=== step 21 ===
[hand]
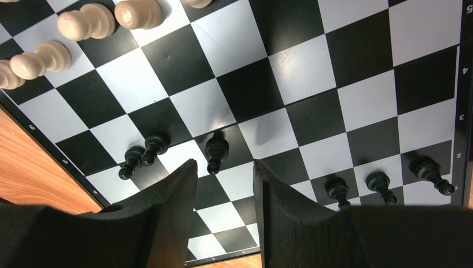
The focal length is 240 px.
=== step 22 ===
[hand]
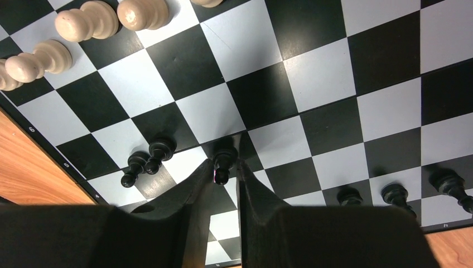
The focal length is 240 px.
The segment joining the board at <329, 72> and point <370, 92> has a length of 2.6 centimetres.
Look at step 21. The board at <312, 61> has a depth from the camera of 13.2 centimetres.
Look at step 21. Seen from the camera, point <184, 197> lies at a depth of 10.4 centimetres.
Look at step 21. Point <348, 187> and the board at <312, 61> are 10.2 centimetres apart.
